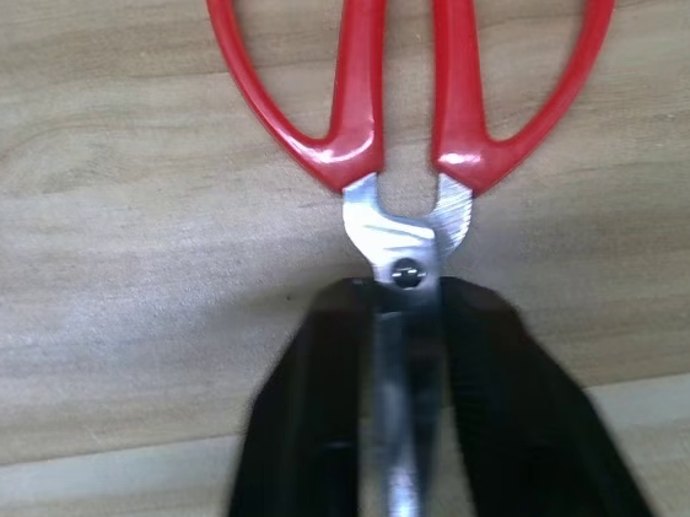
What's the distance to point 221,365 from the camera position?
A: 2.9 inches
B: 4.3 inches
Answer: B
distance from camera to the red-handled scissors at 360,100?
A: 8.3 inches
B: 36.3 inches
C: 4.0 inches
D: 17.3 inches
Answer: C
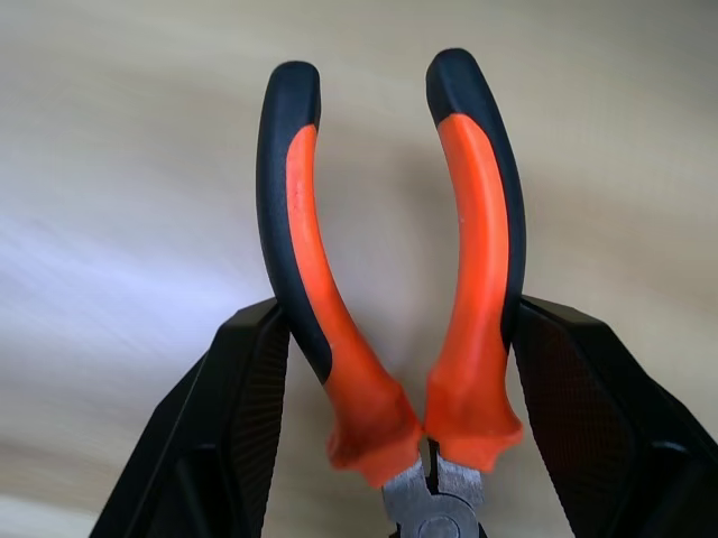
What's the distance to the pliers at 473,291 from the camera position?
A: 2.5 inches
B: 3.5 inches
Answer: B
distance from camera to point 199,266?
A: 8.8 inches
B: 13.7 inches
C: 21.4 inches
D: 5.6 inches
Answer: D
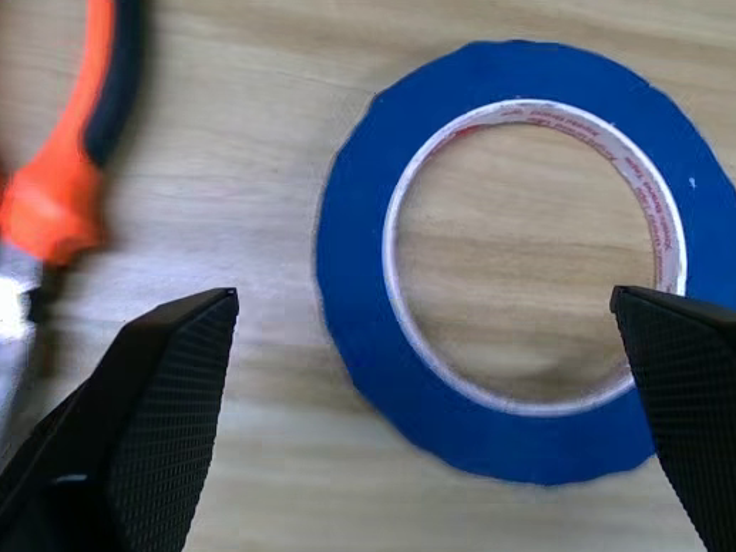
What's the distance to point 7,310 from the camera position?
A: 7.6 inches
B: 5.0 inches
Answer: B
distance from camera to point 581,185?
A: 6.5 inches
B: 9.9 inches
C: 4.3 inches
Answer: A
